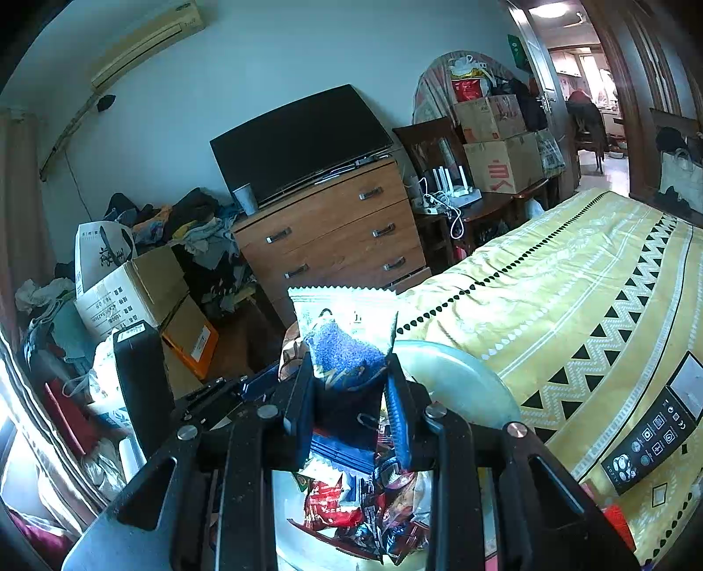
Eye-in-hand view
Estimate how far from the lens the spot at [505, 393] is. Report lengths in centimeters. About 25.1 cm.
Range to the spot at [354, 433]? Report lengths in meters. About 0.101 m.
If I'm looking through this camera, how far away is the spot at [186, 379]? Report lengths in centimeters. About 72.1 cm.
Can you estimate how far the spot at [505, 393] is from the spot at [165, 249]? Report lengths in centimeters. About 112.4 cm.
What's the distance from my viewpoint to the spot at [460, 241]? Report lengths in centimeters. About 130.6 cm.
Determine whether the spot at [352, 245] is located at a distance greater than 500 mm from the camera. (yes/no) Yes.
